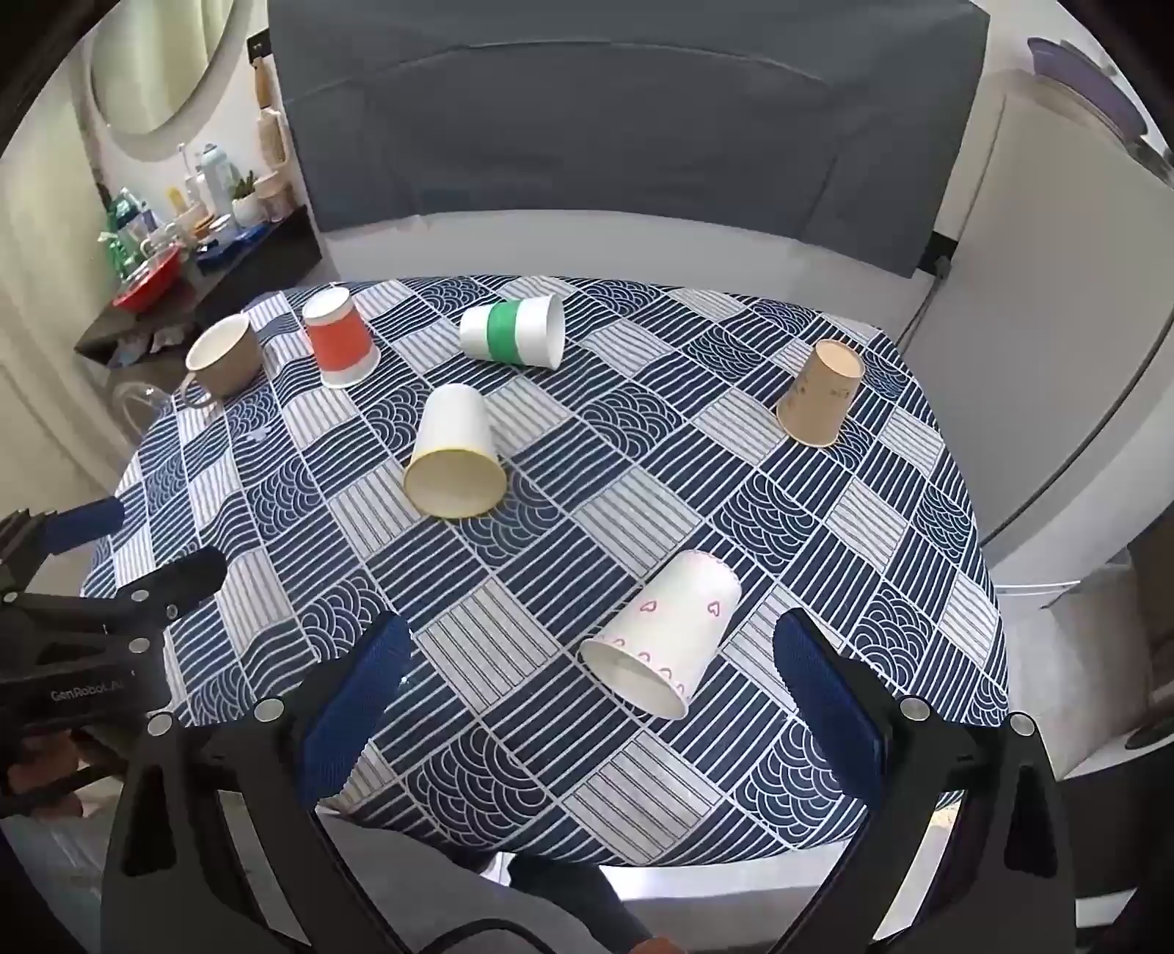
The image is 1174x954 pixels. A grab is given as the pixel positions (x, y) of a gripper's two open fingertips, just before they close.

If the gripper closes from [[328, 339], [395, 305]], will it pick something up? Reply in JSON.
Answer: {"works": false, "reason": "finger_hits_object"}

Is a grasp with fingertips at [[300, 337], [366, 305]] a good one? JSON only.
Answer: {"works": true}

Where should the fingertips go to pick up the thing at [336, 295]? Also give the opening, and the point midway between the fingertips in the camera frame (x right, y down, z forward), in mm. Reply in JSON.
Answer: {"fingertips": [[302, 343], [368, 310]], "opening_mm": 80, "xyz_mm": [-262, -168, 395]}

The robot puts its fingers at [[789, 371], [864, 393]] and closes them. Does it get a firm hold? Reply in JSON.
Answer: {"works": true}

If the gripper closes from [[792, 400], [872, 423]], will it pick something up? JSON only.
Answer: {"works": false, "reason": "slips"}

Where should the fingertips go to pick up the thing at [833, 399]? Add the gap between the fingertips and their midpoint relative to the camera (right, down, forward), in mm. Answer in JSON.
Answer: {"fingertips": [[793, 363], [862, 405]], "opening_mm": 77, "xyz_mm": [224, -96, 367]}

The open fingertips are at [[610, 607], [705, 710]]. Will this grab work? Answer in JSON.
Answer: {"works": true}

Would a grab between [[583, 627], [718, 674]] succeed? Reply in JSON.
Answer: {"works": true}

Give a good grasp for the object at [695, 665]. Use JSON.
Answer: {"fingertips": [[624, 586], [730, 660]]}

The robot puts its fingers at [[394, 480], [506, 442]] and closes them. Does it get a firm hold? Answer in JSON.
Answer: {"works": true}

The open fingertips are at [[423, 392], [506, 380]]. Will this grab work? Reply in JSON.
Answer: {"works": false, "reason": "misses"}

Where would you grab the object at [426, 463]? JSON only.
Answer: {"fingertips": [[411, 447], [505, 432]]}

